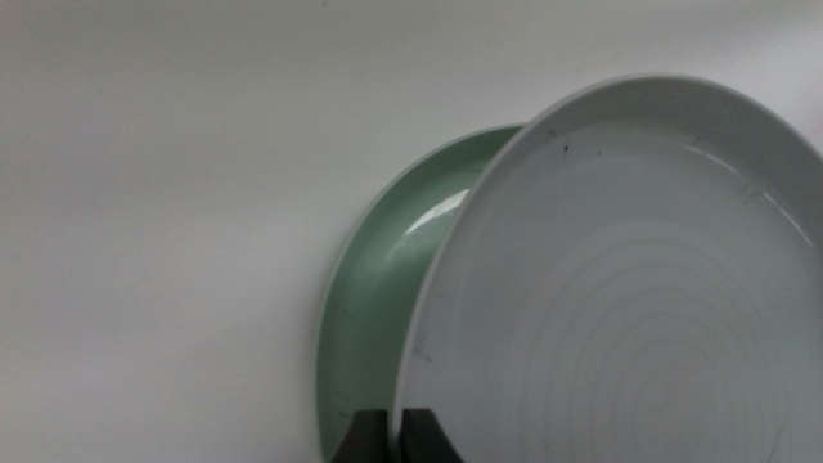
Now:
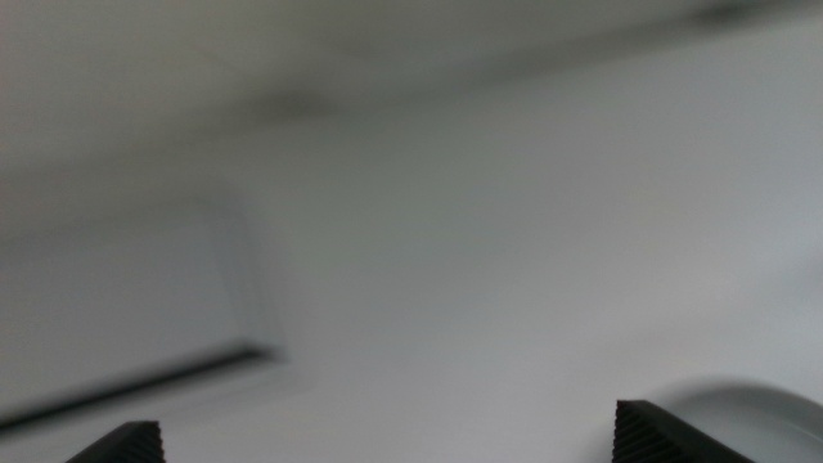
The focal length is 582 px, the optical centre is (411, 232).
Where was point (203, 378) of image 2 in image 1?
out of view
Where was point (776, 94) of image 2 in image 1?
out of view
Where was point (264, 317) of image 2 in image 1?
out of view
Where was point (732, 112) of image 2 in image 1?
out of view
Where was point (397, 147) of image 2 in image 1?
out of view
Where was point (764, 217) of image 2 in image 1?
out of view
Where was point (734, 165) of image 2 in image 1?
out of view
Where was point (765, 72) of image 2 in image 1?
out of view
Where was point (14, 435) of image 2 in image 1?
out of view
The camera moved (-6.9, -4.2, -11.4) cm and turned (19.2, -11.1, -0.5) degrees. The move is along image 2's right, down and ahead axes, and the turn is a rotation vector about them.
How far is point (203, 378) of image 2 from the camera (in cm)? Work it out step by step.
Match in image 1: out of view, so can't triangulate
Estimated depth ~ 32.1 cm
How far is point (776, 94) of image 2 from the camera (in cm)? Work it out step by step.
Match in image 1: out of view, so can't triangulate
Estimated depth ~ 41.7 cm
